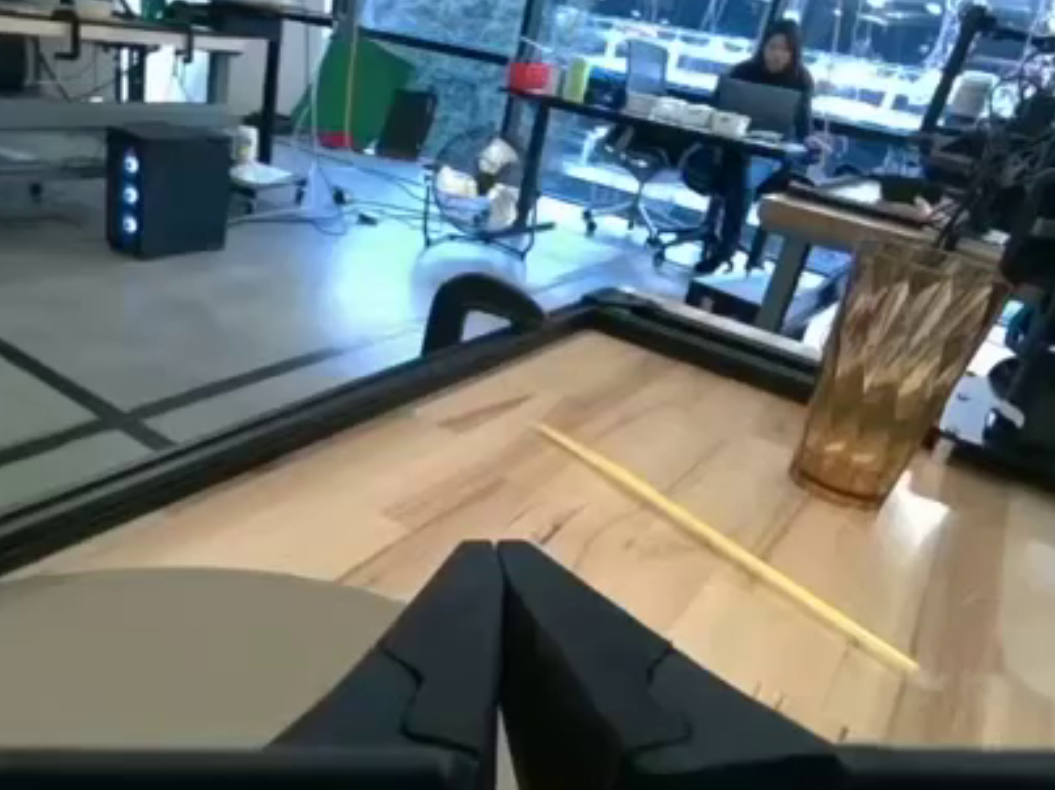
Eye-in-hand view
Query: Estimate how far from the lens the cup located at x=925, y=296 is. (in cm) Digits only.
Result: 48.1
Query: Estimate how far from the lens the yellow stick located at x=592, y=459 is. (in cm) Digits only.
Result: 54.0
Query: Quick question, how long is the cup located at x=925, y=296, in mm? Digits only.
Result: 162
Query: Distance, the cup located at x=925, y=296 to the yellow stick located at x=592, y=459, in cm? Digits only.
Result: 21.1
